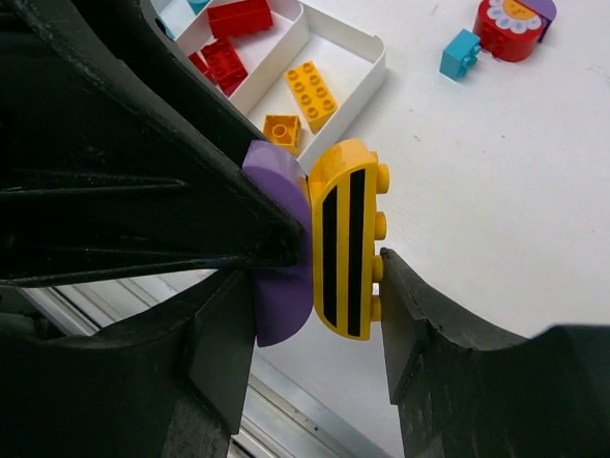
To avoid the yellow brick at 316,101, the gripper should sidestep right.
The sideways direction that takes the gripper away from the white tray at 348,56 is left.
